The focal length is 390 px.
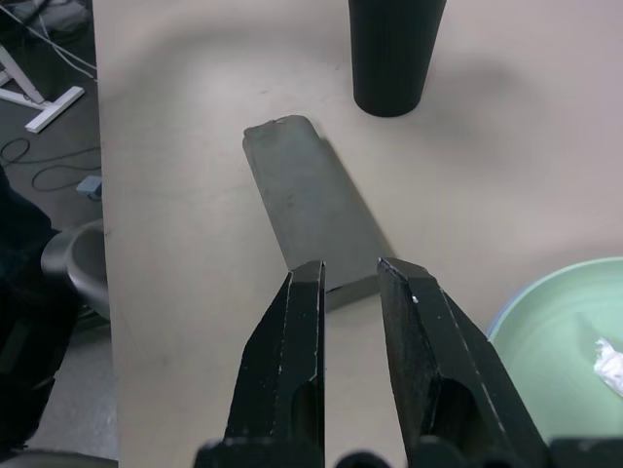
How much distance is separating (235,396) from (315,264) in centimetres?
3.6

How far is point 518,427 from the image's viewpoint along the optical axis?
0.152 ft

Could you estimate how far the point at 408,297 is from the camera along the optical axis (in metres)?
0.066

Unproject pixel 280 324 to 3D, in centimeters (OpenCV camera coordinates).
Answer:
(-0.4, 1.4, 6.0)

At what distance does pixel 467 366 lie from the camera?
2.08 inches

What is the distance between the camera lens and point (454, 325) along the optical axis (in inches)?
2.32

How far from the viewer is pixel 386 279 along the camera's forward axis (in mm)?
82

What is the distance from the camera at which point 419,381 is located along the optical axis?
58 millimetres

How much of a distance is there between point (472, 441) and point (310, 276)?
0.038 meters

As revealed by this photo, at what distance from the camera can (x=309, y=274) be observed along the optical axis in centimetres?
7.5

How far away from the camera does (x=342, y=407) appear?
0.078m

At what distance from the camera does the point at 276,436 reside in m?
0.045

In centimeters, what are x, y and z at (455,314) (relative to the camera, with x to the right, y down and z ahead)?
(2.4, 1.3, 6.2)

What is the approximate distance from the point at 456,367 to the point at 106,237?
234 millimetres

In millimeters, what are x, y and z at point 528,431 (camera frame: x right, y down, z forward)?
(27, 24, 46)
